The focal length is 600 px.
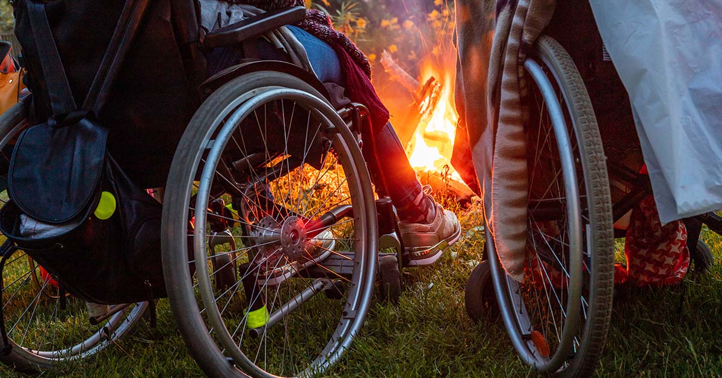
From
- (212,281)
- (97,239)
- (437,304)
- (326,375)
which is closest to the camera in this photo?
(97,239)

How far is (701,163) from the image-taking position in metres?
1.06

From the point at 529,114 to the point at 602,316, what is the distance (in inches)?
19.3

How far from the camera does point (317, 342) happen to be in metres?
1.84

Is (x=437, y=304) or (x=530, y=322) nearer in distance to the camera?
(x=530, y=322)

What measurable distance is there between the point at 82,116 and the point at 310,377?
84 centimetres

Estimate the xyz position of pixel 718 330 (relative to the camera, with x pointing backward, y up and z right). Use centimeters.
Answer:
(-160, -37, 95)

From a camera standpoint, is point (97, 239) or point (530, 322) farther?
point (530, 322)

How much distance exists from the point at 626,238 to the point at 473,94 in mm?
786

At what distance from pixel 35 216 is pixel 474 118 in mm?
1038

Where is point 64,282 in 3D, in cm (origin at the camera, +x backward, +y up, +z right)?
(-139, -21, -68)

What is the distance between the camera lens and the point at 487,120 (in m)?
1.52

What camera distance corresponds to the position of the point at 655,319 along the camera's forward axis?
1.70m

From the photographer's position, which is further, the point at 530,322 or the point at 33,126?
the point at 530,322

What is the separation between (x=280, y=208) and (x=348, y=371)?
0.48 meters

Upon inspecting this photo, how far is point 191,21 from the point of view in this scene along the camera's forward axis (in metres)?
1.37

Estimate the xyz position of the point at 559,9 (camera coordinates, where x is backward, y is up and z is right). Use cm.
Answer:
(-134, 40, 44)

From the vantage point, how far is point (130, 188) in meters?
1.39

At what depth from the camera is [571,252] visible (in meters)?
1.17

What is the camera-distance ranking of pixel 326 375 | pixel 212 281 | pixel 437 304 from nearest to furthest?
pixel 326 375 → pixel 437 304 → pixel 212 281

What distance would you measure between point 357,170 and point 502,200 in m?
0.55

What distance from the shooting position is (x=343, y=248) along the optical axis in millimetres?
2631

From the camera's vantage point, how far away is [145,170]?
1512 millimetres
